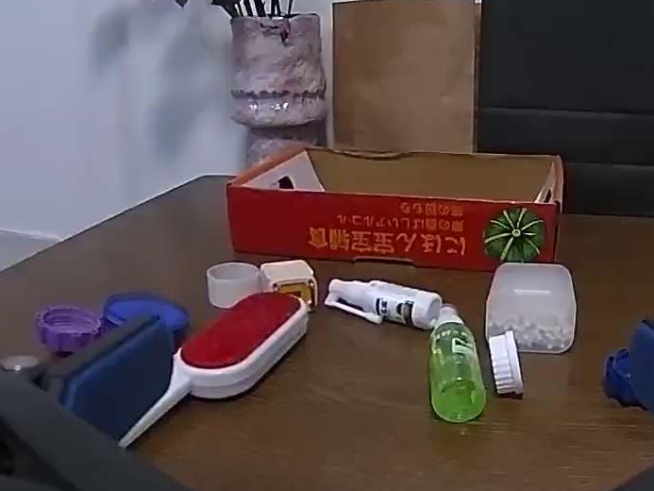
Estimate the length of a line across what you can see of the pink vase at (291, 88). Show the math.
True size ≈ 12.8 cm
Endpoints: (230, 91), (325, 87)
Size in the image = √((325 - 230)² + (91 - 87)²) = 95 px
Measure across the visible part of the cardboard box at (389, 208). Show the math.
True size ≈ 32.3 cm
Endpoints: (227, 203), (559, 214)
Size in the image = √((559 - 227)² + (214 - 203)²) = 332 px
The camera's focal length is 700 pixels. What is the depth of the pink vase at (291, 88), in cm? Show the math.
Depth = focal length × true size / size in the image = 700 × 12.8 / 95 = 94.3 cm
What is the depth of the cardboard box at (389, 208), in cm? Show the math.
Depth = focal length × true size / size in the image = 700 × 32.3 / 332 = 68.1 cm
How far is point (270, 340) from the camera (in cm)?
45.2
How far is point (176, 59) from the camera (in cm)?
106.9
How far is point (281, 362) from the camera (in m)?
0.473
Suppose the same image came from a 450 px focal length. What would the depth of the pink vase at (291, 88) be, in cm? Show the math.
Depth = focal length × true size / size in the image = 450 × 12.8 / 95 = 60.6 cm
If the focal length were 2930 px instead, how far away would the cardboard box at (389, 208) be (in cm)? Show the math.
Depth = focal length × true size / size in the image = 2930 × 32.3 / 332 = 285.1 cm
